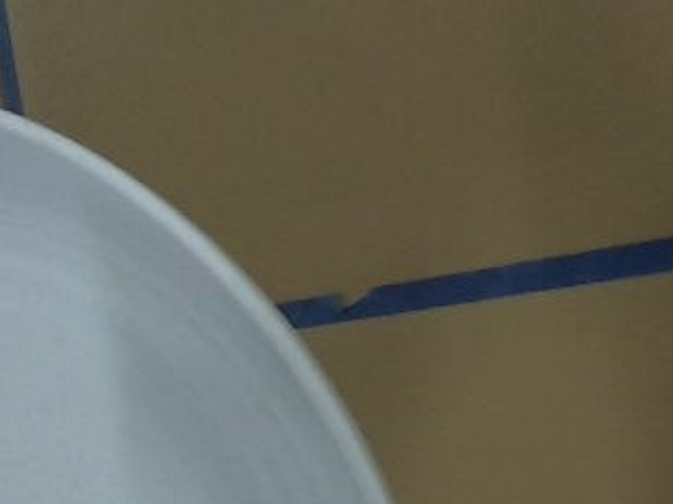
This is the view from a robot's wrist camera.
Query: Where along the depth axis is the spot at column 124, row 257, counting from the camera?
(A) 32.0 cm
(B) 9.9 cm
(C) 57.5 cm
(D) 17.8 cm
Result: D
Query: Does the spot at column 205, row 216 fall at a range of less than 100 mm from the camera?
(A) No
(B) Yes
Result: A
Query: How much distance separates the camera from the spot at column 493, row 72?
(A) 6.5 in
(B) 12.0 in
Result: B
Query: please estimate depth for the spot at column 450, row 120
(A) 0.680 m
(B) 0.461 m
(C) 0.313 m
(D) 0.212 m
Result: C
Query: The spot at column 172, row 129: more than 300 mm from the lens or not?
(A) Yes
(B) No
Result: A
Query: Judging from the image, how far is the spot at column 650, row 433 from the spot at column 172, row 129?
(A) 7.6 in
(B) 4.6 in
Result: A
